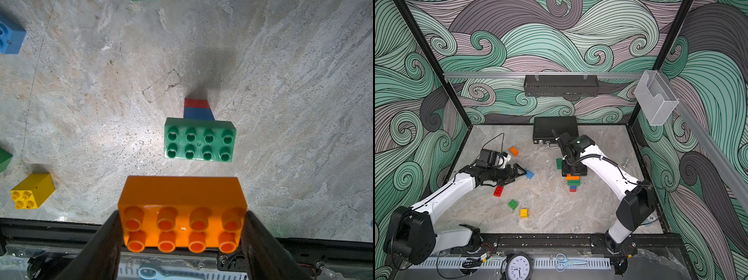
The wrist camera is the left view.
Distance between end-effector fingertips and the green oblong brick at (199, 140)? Looks like 73 millimetres.
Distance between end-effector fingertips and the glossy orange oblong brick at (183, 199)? Looks like 17 millimetres.
